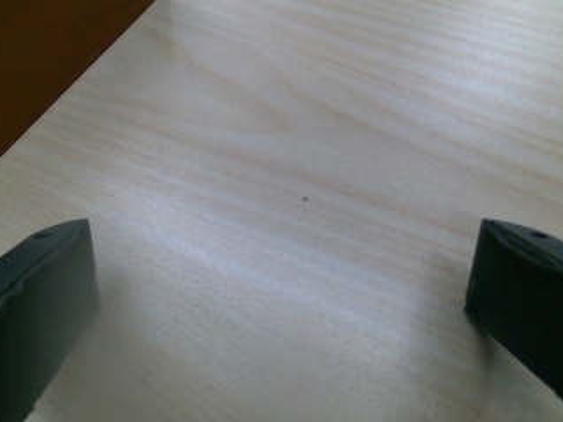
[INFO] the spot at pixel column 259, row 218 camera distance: 10.8cm
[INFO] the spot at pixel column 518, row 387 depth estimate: 8.4cm
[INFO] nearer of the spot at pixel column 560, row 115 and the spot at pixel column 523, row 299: The spot at pixel column 523, row 299
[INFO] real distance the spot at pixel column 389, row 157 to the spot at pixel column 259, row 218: 4.5cm
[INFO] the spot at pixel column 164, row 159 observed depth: 11.5cm
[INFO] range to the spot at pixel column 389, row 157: 12.1cm
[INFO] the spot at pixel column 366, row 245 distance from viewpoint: 10.7cm
